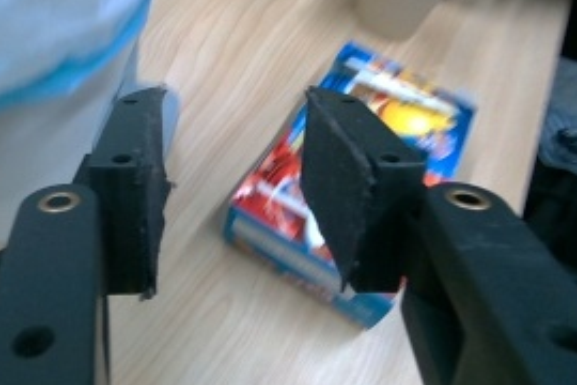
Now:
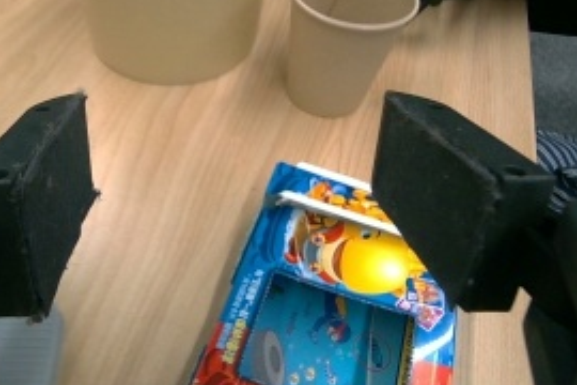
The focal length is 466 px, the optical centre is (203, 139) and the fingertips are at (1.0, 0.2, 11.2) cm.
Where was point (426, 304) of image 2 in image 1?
[440, 144]
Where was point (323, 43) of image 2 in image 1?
out of view
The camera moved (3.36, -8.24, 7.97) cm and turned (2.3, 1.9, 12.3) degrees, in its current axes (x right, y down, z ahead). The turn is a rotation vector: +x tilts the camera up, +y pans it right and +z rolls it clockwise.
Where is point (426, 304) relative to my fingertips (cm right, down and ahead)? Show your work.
Match in image 1: (440, 144)
Lens distortion: small
Corrected for the turn = (440, 144) rotated by (-2.3, -1.9, -12.3) degrees = (418, 114)
Parallax in y = 114 - 304 = -190 px
Pixels from centre = 114 - 139 = -25 px
Depth = (focal length × move down - pixels from centre × move ahead) / parallax = (466 × (-8.24) - (-25) × 7.97) / (-190) = (-3839.84 - (-199.25)) / (-190) = -3640.59 / (-190) = 19.2 cm
Right of the camera ≈ 9.3 cm
Down from the camera ≈ 6.9 cm
From the fingertips = (right, down, depth) - fingertips = (9.3, 6.9, 19.2) - (1.0, 0.2, 11.2) = (8.3, 6.7, 8.0) cm
If I closed now, would that point be between the fingertips? no
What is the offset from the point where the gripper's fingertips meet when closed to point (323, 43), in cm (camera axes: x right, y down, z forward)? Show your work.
Match in image 1: out of view, so can't triangulate
Depth ≈ 26.8 cm
Right of the camera = (x - centre x) × depth / focal length = (323 - 203) × 26.8 / 466 = 6.9 cm
Down from the camera = (y - centre y) × depth / focal length = (43 - 139) × 26.8 / 466 = -5.5 cm
From the fingertips = (right, down, depth) - fingertips = (6.9, -5.5, 26.8) - (1.0, 0.2, 11.2) = (5.9, -5.7, 15.6) cm
If I closed now, would that point be between the fingertips? no
